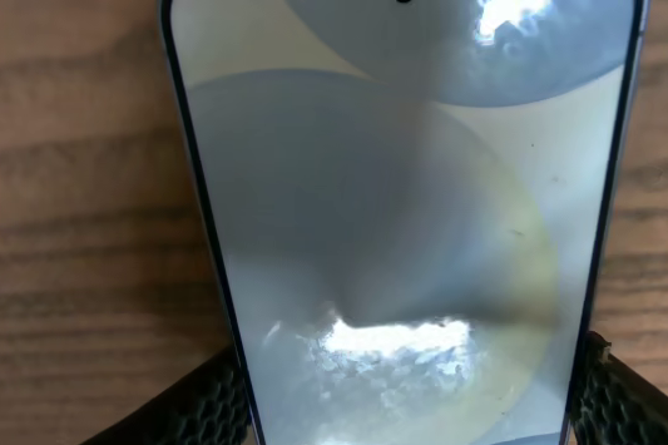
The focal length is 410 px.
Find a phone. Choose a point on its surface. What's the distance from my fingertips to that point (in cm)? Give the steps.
Where the fingertips would meet: at (391, 370), depth ≈ 9.5 cm
Phone: at (404, 125), depth ≈ 7.0 cm
Forward = object depth − fingertip depth = 7.0 − 9.5 = -2.5 cm
Right of the fingertips ≈ 0.2 cm
Down from the fingertips ≈ -5.1 cm
Distance = √(forward² + right² + down²) = √((-2.5)² + 0.2² + (-5.1)²) = 5.7 cm
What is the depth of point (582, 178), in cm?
7.5
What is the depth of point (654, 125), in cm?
7.9
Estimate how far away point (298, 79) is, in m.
0.07
